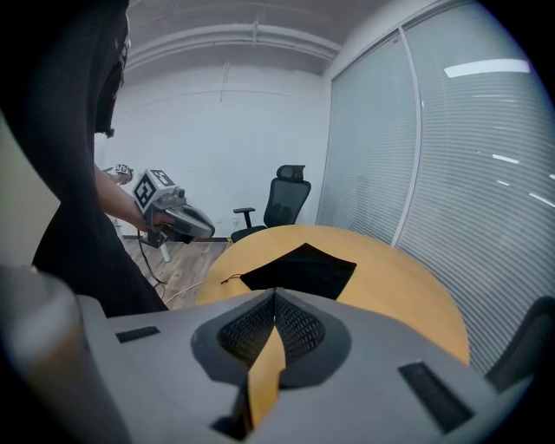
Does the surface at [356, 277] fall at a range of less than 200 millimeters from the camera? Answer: No
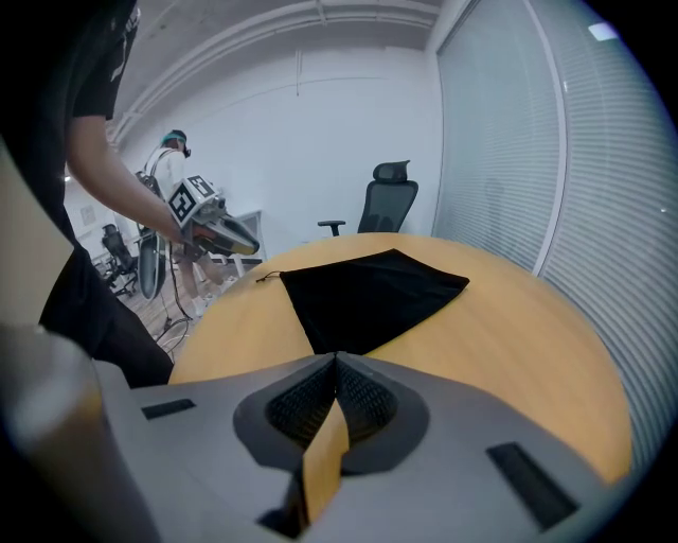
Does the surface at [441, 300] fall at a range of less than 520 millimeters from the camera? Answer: Yes
